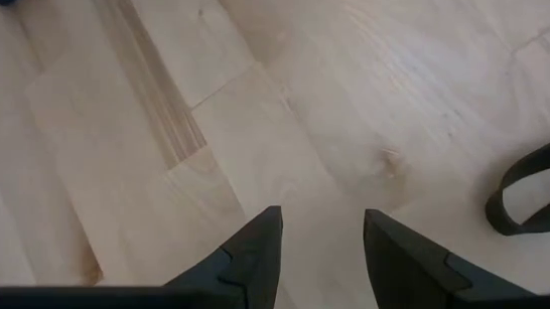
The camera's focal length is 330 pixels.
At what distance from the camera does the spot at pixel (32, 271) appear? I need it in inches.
About 8.1 inches.
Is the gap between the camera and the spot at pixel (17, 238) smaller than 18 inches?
Yes.
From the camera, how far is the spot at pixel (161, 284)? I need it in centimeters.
About 17.9 centimeters.
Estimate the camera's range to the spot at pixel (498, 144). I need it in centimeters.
About 13.4 centimeters.
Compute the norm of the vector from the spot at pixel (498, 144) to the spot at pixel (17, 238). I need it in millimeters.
About 275 millimeters.
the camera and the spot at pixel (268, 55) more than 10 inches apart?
No.
